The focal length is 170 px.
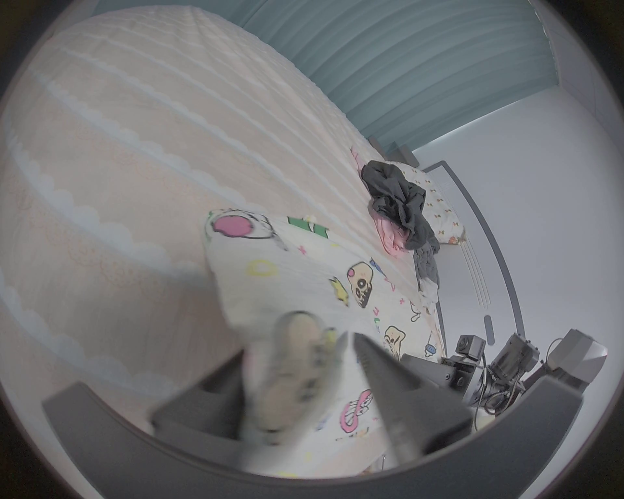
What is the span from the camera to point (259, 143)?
0.649 ft

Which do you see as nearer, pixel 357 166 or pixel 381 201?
pixel 381 201

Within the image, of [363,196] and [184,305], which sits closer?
[184,305]

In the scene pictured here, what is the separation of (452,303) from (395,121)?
1456mm

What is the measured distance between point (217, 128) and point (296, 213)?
0.465ft

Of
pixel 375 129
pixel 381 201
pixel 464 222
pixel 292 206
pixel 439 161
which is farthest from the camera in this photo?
pixel 375 129

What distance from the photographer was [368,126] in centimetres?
120.9

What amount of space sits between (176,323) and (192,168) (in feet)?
0.412

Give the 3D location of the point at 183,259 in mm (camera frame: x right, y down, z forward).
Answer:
(-89, 7, 99)

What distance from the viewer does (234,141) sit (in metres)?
0.168

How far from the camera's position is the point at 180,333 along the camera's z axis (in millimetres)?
82

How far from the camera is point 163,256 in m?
0.089

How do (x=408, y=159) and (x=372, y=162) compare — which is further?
(x=408, y=159)

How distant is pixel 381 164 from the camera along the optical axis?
23.46 inches

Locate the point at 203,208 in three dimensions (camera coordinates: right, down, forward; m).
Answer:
(-0.087, -0.034, 0.120)

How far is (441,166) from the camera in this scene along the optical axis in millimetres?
1067

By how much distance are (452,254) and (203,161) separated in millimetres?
1163

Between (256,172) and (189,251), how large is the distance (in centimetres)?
11.8

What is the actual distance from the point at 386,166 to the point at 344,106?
924 mm

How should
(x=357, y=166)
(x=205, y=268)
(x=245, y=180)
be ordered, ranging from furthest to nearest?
(x=357, y=166), (x=245, y=180), (x=205, y=268)

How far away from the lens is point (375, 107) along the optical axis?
102.5 cm

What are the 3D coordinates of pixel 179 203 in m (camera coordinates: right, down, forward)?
(-0.100, -0.035, 0.106)

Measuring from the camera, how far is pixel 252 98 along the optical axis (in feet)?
0.748
